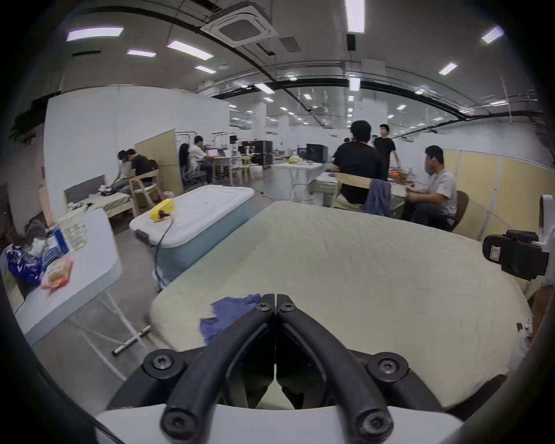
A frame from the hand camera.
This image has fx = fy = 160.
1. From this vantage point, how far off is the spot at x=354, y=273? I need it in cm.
I'd estimate 55.1 centimeters.
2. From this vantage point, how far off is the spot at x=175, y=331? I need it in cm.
I'd estimate 31.9 centimeters.
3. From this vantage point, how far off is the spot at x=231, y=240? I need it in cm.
I'd estimate 73.7 centimeters.
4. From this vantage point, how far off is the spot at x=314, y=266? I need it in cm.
I'd estimate 59.6 centimeters.
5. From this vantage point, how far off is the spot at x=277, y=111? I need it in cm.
I'd estimate 689.8 centimeters.
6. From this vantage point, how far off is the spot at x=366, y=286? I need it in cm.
I'd estimate 48.7 centimeters.
